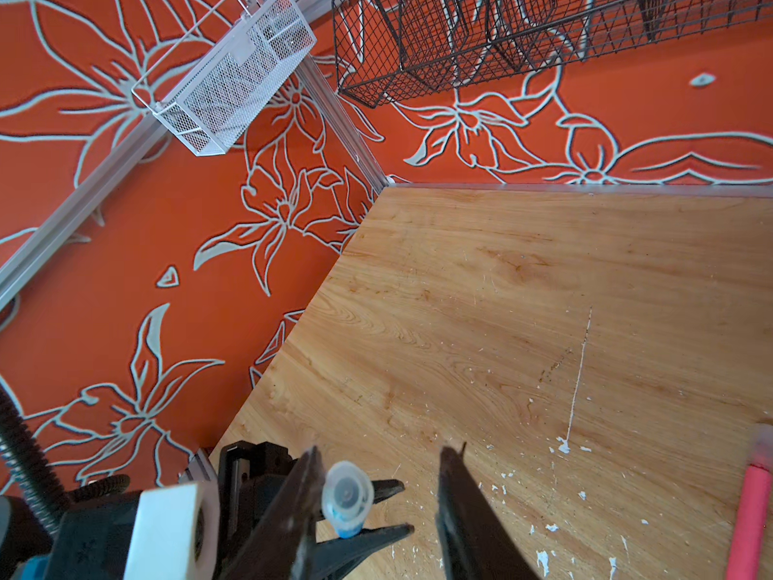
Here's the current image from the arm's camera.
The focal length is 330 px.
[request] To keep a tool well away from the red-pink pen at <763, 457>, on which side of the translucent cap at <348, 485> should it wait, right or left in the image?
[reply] Left
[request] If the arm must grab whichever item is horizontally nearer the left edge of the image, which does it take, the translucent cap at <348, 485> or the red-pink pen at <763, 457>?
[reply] The translucent cap
